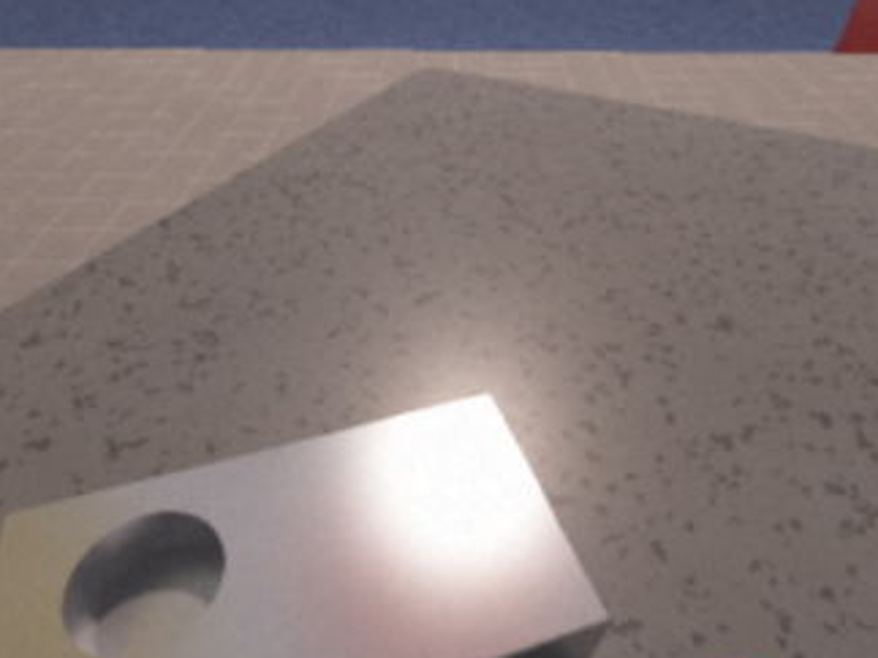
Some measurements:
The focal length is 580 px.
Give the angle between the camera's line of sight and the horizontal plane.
40°.

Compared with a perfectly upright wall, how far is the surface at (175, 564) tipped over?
89°.

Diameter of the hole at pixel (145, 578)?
1.3 in.

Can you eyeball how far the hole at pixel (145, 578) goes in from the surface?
0.6 in.

